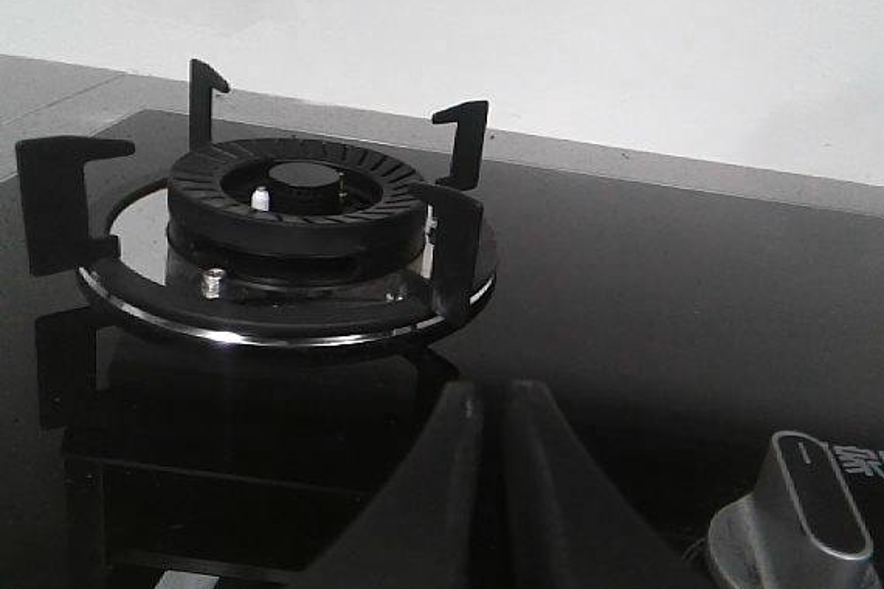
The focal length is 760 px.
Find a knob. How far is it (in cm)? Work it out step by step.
Location: (807, 499)
Endpoints: (709, 527), (866, 527)
Span in pixels = 866 - 709 = 157 px
True span ≈ 3.9 cm
Depth = focal length × true span / span in pixels = 760 × 3.9 / 157 = 18.9 cm
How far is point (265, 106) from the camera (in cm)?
56.8
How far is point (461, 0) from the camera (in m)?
0.564
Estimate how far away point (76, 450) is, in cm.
21.6
